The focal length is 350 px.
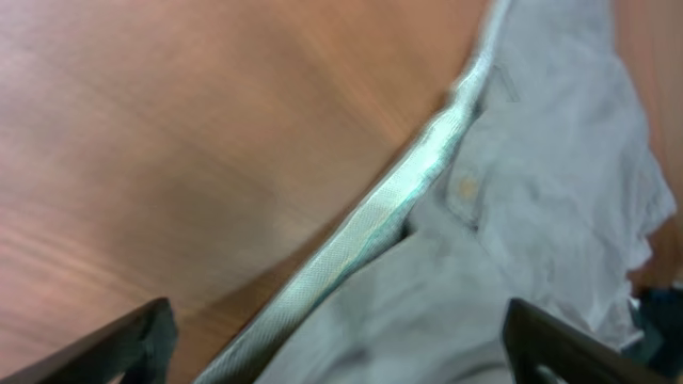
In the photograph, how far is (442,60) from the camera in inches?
8.66

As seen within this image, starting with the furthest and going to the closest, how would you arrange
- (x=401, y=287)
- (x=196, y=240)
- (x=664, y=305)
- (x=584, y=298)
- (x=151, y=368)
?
(x=664, y=305) > (x=584, y=298) > (x=401, y=287) > (x=196, y=240) > (x=151, y=368)

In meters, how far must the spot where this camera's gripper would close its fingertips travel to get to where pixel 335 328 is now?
0.111

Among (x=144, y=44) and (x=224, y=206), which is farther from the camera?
(x=224, y=206)

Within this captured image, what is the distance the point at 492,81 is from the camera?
10.13 inches

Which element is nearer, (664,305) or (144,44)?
(144,44)

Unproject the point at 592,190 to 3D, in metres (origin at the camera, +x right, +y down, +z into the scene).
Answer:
(0.292, -0.003, 0.400)

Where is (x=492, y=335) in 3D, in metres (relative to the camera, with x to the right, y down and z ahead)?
(0.135, 0.128, 0.309)

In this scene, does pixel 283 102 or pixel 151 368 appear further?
pixel 283 102

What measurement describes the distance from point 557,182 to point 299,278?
297 millimetres

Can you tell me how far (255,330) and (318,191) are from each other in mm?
75

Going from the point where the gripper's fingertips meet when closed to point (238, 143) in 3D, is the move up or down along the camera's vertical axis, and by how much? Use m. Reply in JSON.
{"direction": "up", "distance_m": 0.055}

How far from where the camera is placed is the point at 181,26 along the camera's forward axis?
0.130m

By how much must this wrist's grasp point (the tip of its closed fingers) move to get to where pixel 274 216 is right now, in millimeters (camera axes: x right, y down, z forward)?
(-31, -23, 70)

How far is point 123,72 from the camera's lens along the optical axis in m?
0.121

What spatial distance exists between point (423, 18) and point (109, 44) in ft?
0.535

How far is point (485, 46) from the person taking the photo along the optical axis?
0.245m

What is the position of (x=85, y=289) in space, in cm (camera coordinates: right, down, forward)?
(-9.3, 3.5, 12.4)

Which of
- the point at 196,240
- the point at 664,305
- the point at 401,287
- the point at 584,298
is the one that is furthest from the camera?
the point at 664,305

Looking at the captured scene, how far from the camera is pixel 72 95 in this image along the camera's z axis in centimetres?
11.3

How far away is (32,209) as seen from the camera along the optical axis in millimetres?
112

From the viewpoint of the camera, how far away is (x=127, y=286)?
13.2 cm

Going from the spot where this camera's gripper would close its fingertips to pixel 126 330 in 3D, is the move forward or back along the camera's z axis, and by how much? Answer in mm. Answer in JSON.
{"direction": "back", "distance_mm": 21}

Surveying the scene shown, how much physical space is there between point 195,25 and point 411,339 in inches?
8.94

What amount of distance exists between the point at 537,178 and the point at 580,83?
0.118 metres

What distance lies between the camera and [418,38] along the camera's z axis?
0.205m

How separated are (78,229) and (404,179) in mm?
163
